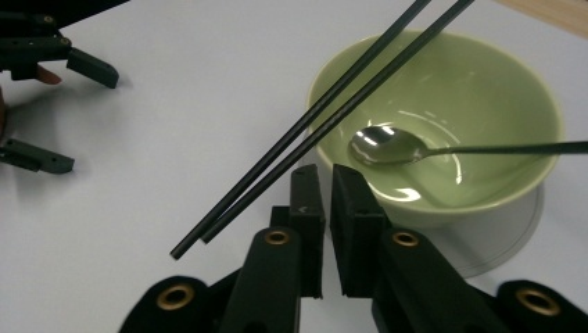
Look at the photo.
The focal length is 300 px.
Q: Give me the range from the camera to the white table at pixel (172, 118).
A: 262 millimeters, roughly.
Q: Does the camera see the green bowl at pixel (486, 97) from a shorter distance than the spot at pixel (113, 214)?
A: Yes.
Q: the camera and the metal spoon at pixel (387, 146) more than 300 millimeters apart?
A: No.
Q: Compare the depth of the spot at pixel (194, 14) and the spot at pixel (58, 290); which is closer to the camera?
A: Should be the spot at pixel (58, 290).
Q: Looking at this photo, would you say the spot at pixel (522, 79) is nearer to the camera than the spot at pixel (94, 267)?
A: Yes.
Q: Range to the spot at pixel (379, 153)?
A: Somewhere near 195 millimeters.
